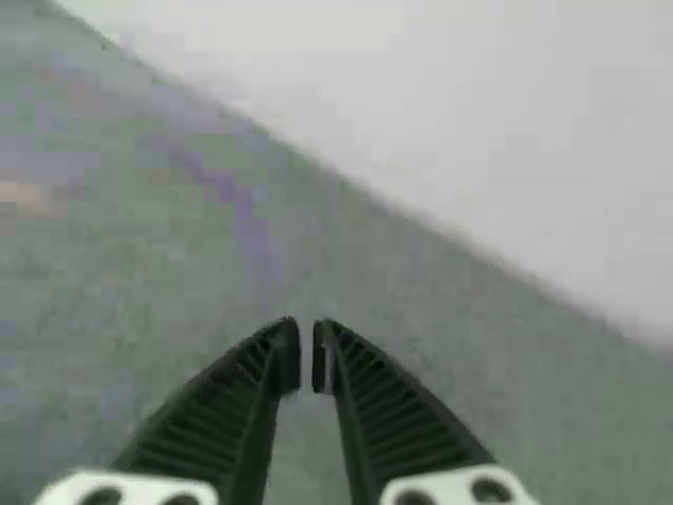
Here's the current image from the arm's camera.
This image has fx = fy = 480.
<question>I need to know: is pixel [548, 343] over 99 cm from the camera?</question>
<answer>no</answer>
